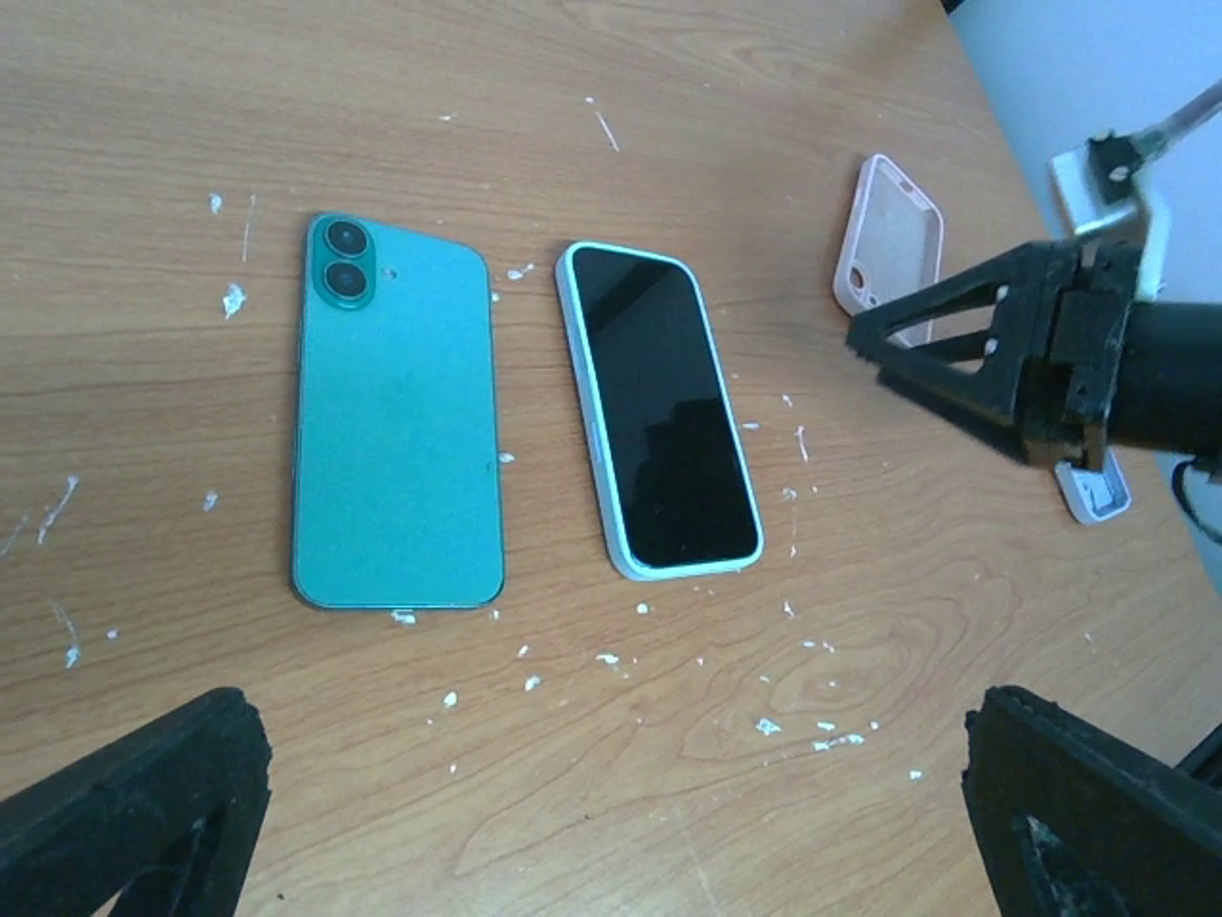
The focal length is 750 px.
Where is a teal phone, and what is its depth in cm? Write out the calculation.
Pixel: (396, 463)
Edge pixels: (298, 411), (495, 411)
Apparent size = 495 - 298 = 197 px
True size ≈ 7.0 cm
Depth = focal length * true size / apparent size = 750 * 7.0 / 197 = 26.6 cm
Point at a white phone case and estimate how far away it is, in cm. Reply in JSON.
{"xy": [579, 344], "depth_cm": 31.2}
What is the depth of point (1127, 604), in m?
0.51
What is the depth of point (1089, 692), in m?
0.45
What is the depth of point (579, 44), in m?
0.40
